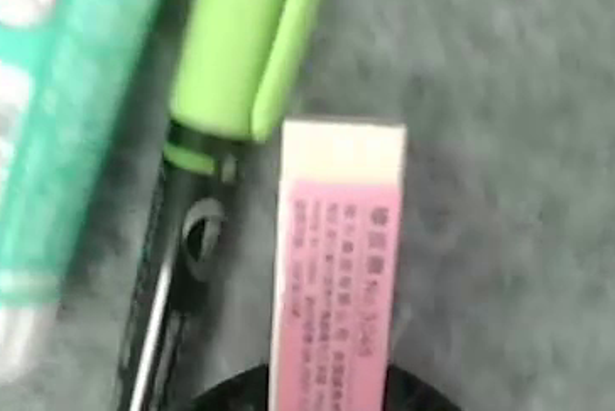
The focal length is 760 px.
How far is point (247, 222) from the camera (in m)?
0.115
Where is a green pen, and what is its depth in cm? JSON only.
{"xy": [255, 5], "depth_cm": 9.6}
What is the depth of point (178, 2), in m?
0.107
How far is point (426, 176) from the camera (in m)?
0.113
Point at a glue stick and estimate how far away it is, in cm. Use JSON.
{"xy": [24, 159], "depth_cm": 9.5}
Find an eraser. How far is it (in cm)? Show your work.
Location: (337, 276)
Opposite edges: (272, 324), (390, 331)
Size in pixels = √((390 − 272)² + (331 − 324)²) = 118 px
Real size ≈ 1.7 cm
Depth = focal length × real size / size in pixels = 760 × 1.7 / 118 = 10.9 cm
